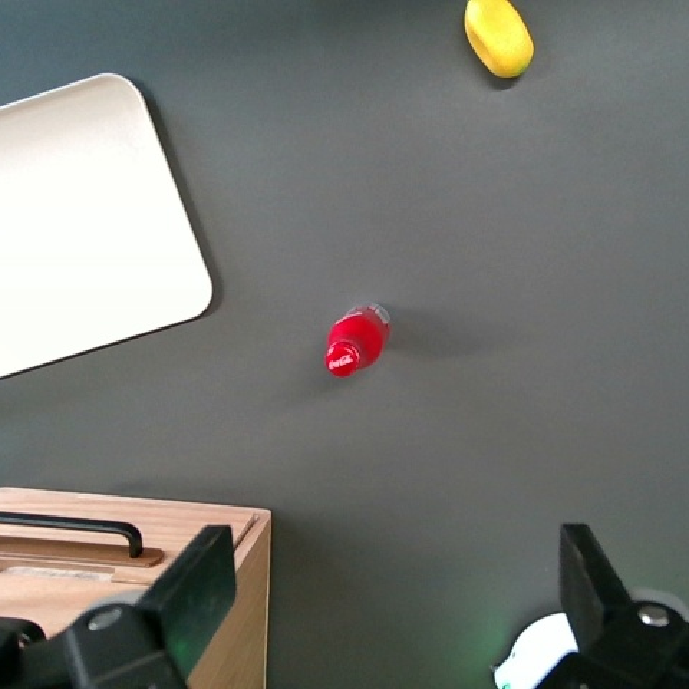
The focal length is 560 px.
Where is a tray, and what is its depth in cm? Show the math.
Pixel: (66, 224)
Endpoints: (14, 104), (90, 349)
Size in the image = √((90 - 14)² + (349 - 104)²) = 257 px
Real size ≈ 26.7 cm
Distance = focal length · real size / size in the image = 560 · 26.7 / 257 = 58.2 cm
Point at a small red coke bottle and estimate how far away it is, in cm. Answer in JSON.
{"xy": [355, 342], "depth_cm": 48.8}
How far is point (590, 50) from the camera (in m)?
0.57
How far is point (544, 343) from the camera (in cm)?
63.3
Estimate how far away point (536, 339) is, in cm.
63.2
